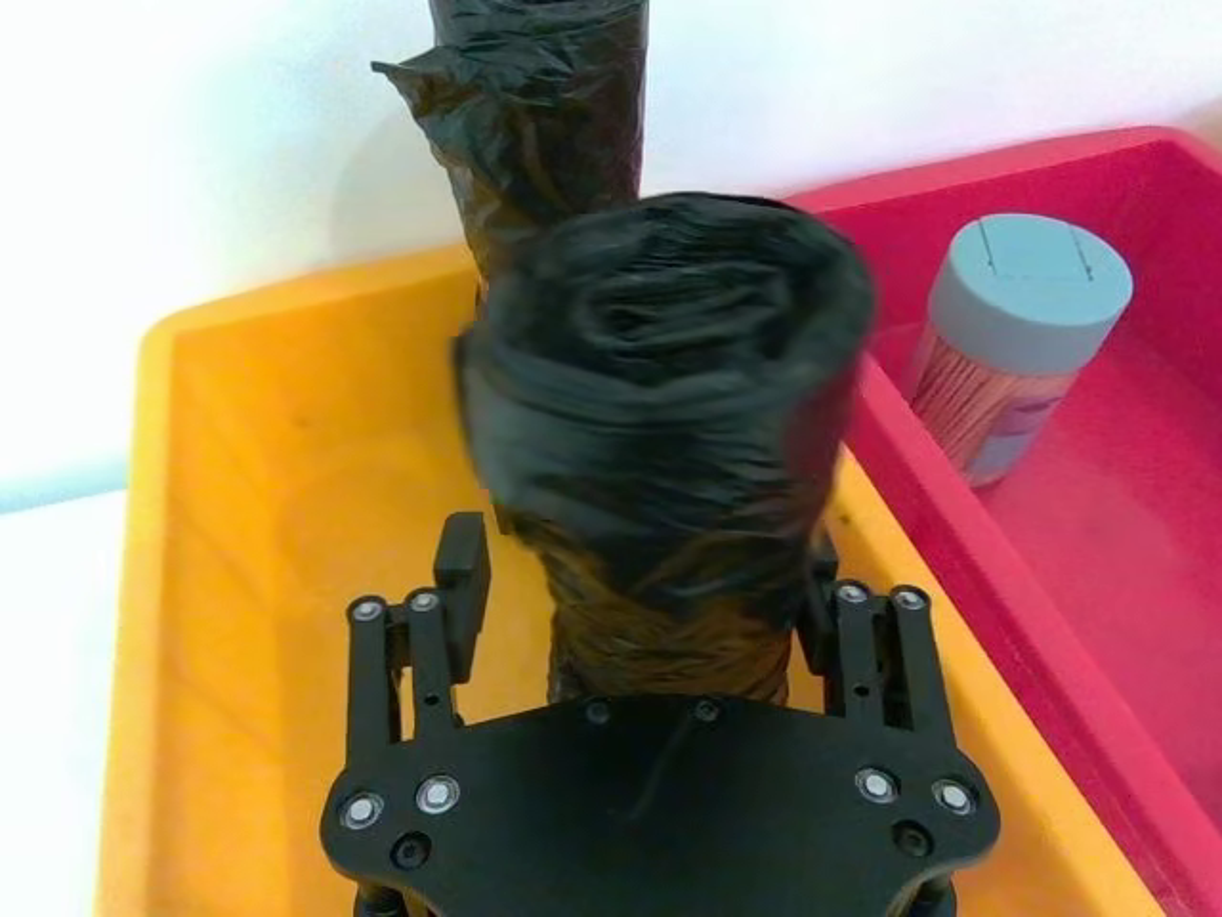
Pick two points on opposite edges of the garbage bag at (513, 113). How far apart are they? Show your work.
Physical span ≈ 5.1 cm
Endpoints: (434, 154), (647, 45)
Apparent span = √((647 − 434)² + (154 − 45)²) = 239 px
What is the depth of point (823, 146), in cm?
25.6
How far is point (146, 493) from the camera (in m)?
0.19
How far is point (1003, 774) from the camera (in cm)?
14.6
